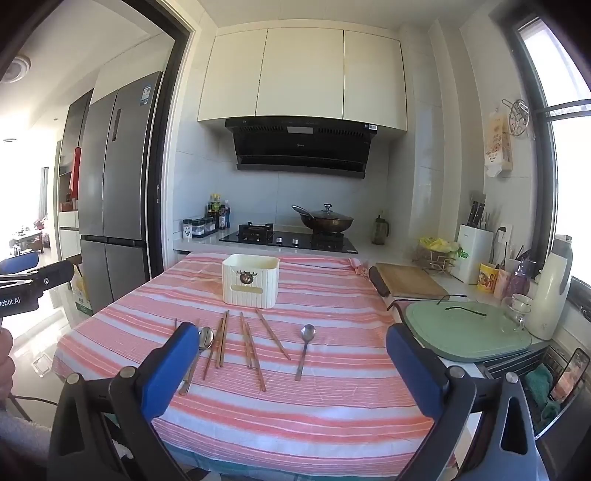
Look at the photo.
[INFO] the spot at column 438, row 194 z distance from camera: 1006 millimeters
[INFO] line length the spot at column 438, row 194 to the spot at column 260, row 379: 1195 millimeters
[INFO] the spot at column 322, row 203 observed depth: 1579 millimeters
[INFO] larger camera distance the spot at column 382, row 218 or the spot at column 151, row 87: the spot at column 382, row 218
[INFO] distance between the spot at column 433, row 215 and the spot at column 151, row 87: 1779 millimeters
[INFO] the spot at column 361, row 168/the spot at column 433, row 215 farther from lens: the spot at column 361, row 168
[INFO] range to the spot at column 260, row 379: 382 millimeters
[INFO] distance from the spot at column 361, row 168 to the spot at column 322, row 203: 376 millimeters
